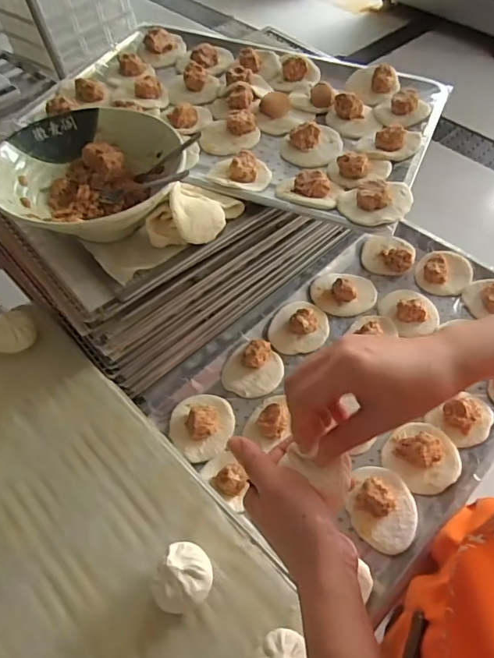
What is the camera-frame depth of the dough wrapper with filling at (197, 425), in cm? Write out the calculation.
Opposite edges: (201, 394), (201, 463)
Real span across the view: about 9.4 cm
Span in the image = 463 - 394 = 69 px
Focal length: about 480 px
Distance from the camera = focal length * real span / span in the image = 480 * 9.4 / 69 = 65.4 cm
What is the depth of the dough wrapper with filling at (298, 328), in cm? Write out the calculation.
Opposite edges: (267, 330), (329, 330)
Real span across the view: about 9.8 cm
Span in the image = 329 - 267 = 62 px
Distance from the camera = focal length * real span / span in the image = 480 * 9.8 / 62 = 75.9 cm
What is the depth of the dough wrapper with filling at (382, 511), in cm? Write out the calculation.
Opposite edges: (382, 467), (382, 554)
Real span across the view: about 10.6 cm
Span in the image = 554 - 467 = 87 px
Distance from the camera = focal length * real span / span in the image = 480 * 10.6 / 87 = 58.5 cm
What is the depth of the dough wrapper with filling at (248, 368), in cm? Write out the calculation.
Opposite edges: (221, 372), (284, 372)
Real span across the view: about 9.4 cm
Span in the image = 284 - 221 = 63 px
Distance from the camera = focal length * real span / span in the image = 480 * 9.4 / 63 = 71.6 cm
